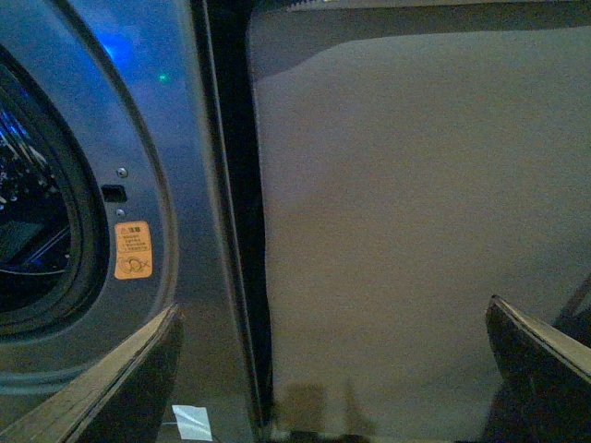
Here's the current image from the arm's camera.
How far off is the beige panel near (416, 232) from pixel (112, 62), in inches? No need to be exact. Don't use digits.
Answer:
ten inches
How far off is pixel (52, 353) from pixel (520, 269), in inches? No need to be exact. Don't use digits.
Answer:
nineteen inches
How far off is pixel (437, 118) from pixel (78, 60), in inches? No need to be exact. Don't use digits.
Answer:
ten inches
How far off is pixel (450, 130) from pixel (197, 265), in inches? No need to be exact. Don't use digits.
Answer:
nine inches
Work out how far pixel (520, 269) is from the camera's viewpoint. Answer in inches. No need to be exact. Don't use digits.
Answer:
thirteen inches
